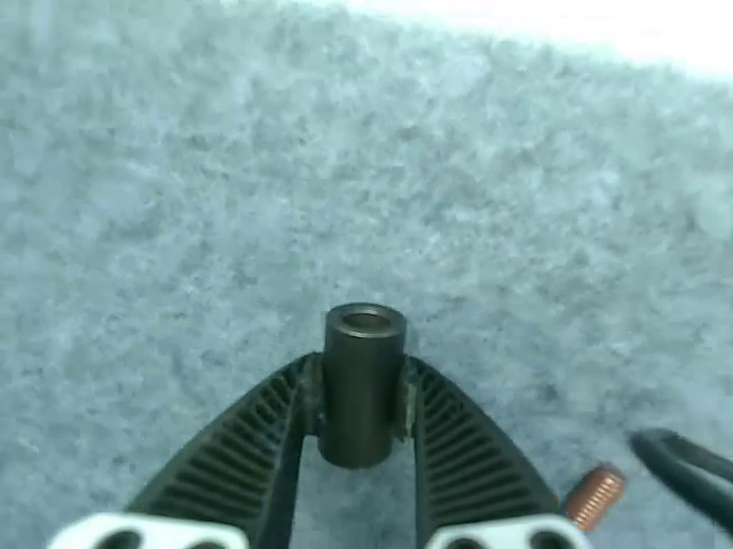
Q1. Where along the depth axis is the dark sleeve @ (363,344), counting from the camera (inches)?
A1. Roughly 4.4 inches from the viewpoint.

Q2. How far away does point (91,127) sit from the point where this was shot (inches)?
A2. I'd say 4.7 inches.

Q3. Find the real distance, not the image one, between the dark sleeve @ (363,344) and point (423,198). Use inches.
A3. I'd say 1.4 inches.

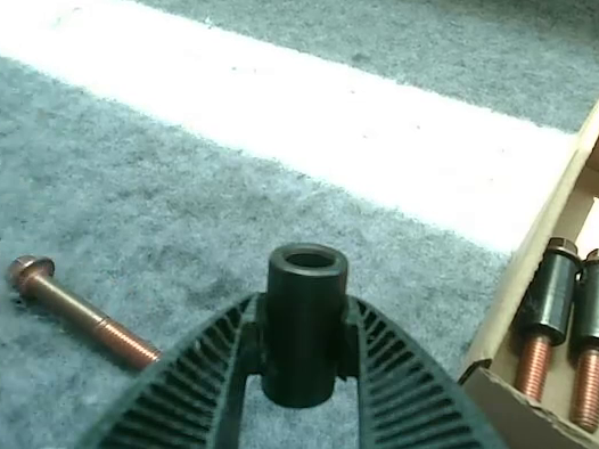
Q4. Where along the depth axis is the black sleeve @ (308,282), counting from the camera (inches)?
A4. Roughly 4.7 inches from the viewpoint.

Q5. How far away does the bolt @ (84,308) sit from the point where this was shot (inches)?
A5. I'd say 8.1 inches.

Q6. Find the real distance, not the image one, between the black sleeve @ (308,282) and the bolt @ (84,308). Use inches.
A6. I'd say 4.9 inches.

